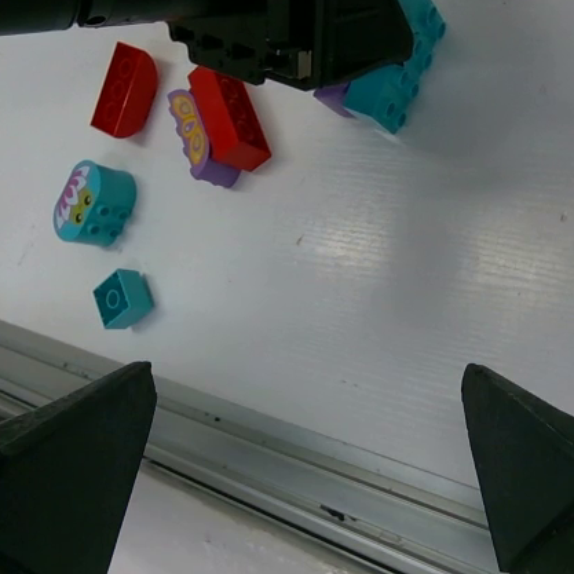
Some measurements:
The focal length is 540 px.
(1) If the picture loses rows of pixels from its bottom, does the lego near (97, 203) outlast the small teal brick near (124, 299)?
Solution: Yes
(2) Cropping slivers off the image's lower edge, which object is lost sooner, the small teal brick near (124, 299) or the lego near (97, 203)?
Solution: The small teal brick
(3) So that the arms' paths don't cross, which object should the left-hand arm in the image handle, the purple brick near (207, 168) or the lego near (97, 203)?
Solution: The lego
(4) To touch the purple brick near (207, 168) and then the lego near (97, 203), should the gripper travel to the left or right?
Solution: Left
